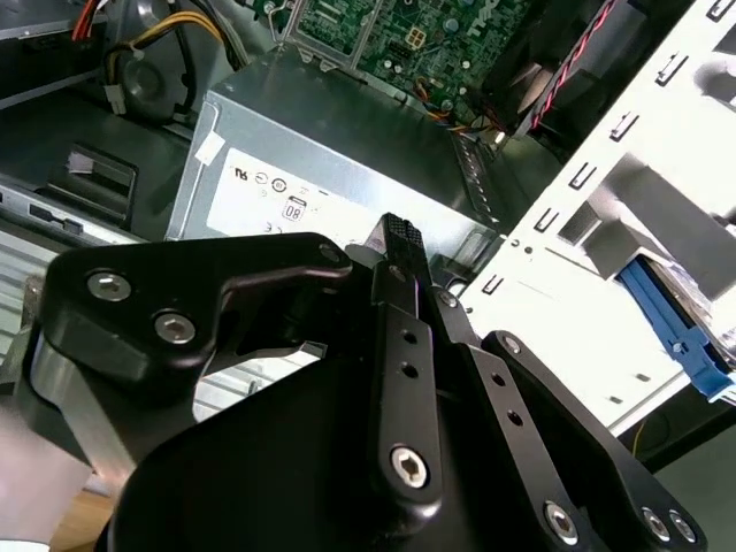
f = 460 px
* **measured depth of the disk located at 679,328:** 28.7 cm.
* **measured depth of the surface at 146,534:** 5.0 cm.
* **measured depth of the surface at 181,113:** 33.5 cm.
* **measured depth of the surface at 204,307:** 7.8 cm.
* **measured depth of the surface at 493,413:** 8.2 cm.
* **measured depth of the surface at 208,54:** 31.3 cm.
